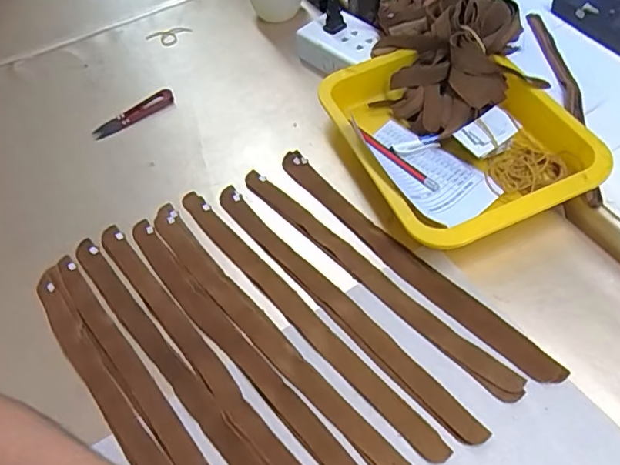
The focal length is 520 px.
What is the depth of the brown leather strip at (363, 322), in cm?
43.9
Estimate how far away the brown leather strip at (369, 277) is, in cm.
45.3
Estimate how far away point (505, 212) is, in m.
0.49
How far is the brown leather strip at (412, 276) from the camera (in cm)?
46.3
